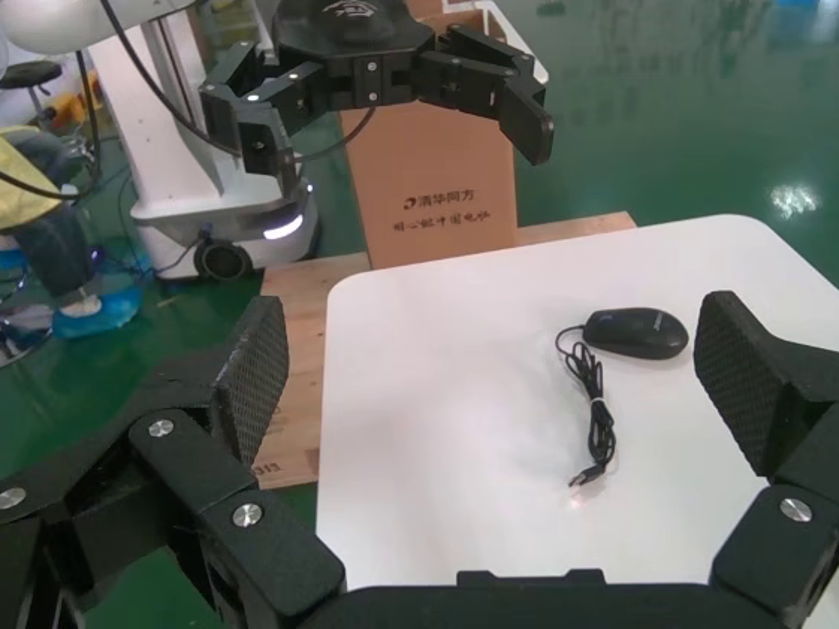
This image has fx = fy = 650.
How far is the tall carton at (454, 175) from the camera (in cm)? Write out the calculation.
Actual size ≈ 39.6 cm
Opposite edges: (356, 192), (513, 166)
Size in the image = √((513 - 356)² + (192 - 166)²) = 159 px
Depth = focal length × actual size / size in the image = 650 × 39.6 / 159 = 161.9 cm
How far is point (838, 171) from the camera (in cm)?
246.1
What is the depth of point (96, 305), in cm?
228.0
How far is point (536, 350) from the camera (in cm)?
70.4
